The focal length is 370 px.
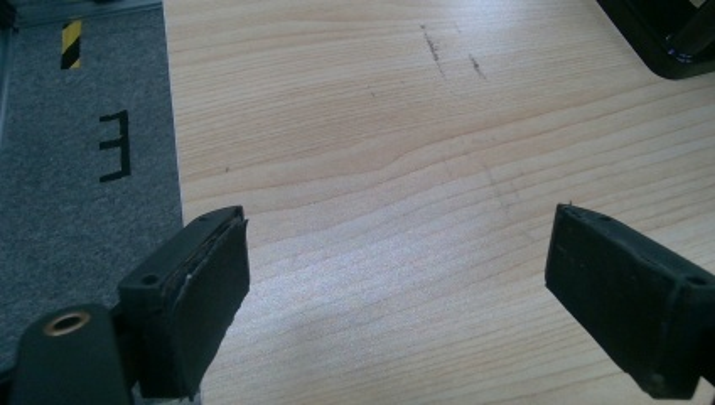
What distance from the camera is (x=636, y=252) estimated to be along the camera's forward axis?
71mm

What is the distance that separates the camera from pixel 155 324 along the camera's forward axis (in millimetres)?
62

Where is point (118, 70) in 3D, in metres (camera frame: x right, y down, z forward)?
(-0.650, -0.361, 0.987)

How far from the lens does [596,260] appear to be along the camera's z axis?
8.0cm

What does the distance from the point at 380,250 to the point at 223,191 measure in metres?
0.080

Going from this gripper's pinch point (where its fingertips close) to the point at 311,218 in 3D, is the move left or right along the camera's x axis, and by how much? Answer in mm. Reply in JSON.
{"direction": "left", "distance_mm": 31}

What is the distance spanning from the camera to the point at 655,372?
2.63 inches

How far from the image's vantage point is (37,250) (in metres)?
0.784

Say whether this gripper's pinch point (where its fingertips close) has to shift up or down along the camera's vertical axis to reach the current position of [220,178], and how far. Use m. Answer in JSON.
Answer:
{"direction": "up", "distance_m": 0.020}

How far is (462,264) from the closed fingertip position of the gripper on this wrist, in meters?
0.065

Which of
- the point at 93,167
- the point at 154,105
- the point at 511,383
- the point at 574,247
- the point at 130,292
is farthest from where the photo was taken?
the point at 154,105

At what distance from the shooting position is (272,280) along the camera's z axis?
160 millimetres

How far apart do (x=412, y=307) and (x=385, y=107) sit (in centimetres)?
10.6

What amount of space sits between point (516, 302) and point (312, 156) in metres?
0.116

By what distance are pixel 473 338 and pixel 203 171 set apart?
14.6 cm

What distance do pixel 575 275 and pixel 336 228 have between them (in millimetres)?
103

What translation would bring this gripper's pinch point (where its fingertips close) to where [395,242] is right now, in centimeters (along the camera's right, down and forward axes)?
(0.8, 1.0, 5.4)

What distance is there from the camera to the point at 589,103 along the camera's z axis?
20.1 centimetres

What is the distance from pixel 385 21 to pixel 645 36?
0.494 ft

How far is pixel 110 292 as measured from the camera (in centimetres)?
75.0

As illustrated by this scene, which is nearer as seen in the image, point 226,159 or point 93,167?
point 226,159

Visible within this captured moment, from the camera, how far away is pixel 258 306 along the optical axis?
15.5 centimetres

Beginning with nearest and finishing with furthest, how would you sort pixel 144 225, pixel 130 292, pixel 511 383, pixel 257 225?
pixel 130 292
pixel 511 383
pixel 257 225
pixel 144 225

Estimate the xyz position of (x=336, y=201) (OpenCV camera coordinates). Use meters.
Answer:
(-0.010, -0.001, 0.175)

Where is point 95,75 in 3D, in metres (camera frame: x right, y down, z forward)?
(-0.709, -0.345, 0.979)

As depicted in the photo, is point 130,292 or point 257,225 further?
point 257,225
